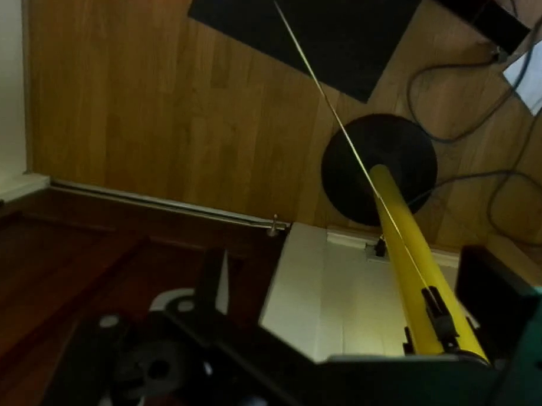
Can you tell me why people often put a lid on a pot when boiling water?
A lid traps heat and steam, so the water boils faster and less energy is used.
the spot at (434, 63) vs the spot at (136, 303), which is further away
The more distant is the spot at (434, 63).
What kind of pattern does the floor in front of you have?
It has a pattern of narrow wooden planks with visible grain.
closer one? the yellow post located at (406, 236) / the spot at (532, 154)
I'd say the yellow post located at (406, 236).
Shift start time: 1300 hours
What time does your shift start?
The shift starts at 1300 hours.
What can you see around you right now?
I can see a wooden floor, a yellow pole with a round black base, a dark mat, some cables, a white wall and a dark reddish-brown door.
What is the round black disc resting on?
On the wooden floor.
